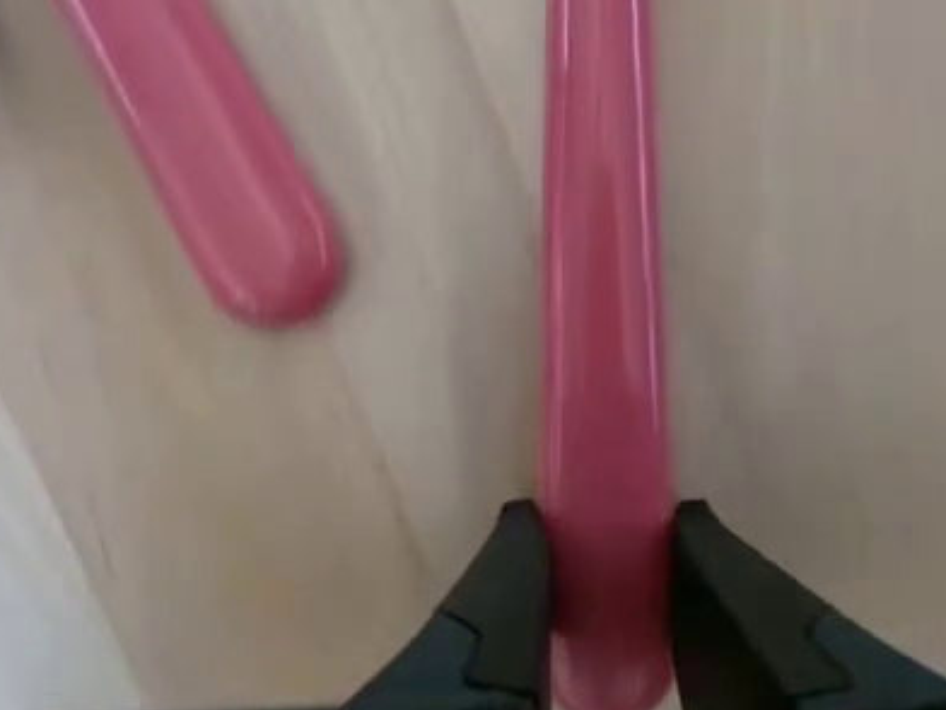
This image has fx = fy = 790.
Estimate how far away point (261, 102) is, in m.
0.08
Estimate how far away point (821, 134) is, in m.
0.08
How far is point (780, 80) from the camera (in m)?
0.08
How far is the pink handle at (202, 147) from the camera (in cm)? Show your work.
True size ≈ 1.3 cm
Edges: (153, 175), (267, 111)
Size in the image = √((267 - 153)² + (175 - 111)²) = 131 px
Depth = focal length × true size / size in the image = 790 × 1.3 / 131 = 7.8 cm
